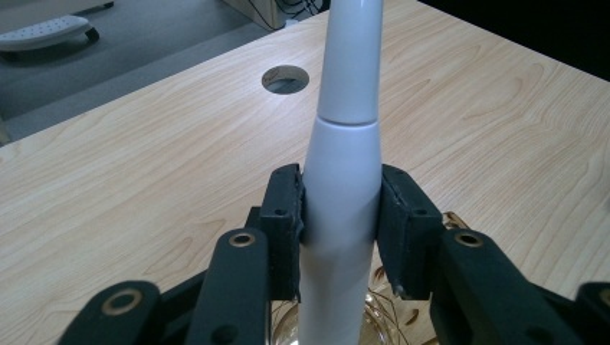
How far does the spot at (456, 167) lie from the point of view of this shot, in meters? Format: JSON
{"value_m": 0.251}
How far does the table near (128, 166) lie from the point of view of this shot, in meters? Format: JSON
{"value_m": 0.259}
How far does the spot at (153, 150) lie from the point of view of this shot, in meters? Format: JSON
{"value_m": 0.269}
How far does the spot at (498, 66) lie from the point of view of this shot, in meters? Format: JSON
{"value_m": 0.334}
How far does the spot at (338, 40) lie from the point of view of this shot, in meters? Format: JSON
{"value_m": 0.079}
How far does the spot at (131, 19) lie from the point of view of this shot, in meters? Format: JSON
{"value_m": 1.634}
